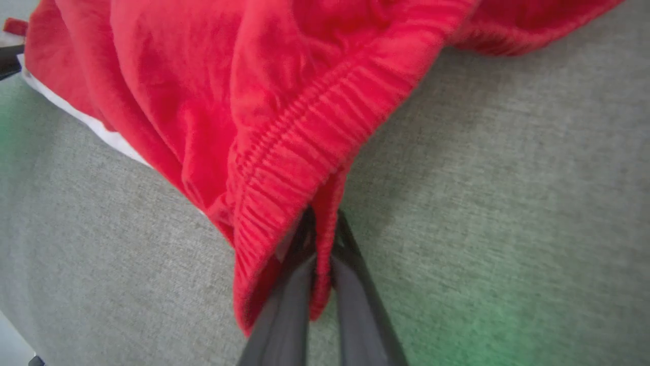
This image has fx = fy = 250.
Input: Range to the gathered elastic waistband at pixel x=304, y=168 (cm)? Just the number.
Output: 6.1
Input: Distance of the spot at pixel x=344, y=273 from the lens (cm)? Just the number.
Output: 7.0
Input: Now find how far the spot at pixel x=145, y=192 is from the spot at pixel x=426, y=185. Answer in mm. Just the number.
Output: 127
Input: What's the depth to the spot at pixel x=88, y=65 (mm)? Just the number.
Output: 100
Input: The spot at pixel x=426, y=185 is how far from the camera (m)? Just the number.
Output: 0.089
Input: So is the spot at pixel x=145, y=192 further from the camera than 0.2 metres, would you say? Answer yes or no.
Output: no
